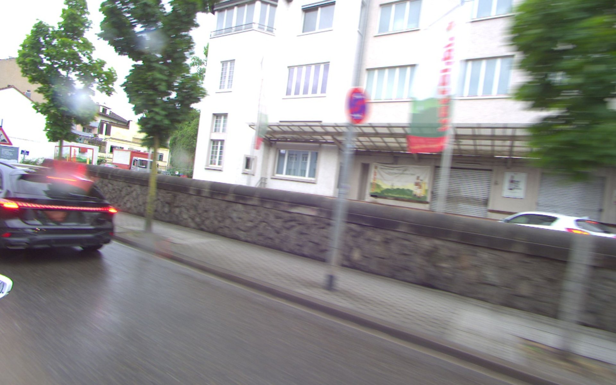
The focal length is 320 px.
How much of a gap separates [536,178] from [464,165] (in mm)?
3371

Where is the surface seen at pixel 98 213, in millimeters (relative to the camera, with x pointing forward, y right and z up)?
(5289, -3533, -194)

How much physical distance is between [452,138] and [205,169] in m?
19.6

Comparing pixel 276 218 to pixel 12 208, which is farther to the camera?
pixel 276 218

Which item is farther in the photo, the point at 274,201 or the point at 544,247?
the point at 274,201

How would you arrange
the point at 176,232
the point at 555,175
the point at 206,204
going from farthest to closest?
the point at 206,204
the point at 176,232
the point at 555,175

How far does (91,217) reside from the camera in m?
5.18

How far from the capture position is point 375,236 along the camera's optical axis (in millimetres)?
6718

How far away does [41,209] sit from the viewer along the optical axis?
468 cm

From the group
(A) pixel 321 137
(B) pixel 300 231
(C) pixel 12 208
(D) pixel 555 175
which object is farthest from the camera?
(A) pixel 321 137

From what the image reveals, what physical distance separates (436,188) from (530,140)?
15.0 meters

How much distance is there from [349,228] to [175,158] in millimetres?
58321

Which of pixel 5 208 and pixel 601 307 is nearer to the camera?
pixel 5 208

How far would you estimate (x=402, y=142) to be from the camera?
1750 cm

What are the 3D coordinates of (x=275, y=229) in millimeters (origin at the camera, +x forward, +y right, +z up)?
(8138, -885, -704)

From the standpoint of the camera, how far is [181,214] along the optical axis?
33.4ft

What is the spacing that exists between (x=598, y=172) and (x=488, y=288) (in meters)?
2.67

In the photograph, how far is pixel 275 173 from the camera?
22578 millimetres

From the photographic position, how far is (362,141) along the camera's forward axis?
61.2 ft

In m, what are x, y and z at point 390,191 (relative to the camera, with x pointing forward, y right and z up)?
(19.55, 5.02, 0.57)

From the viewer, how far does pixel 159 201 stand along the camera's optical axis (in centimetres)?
1085

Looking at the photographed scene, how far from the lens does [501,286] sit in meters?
5.50

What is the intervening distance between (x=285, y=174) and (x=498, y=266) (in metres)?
17.6
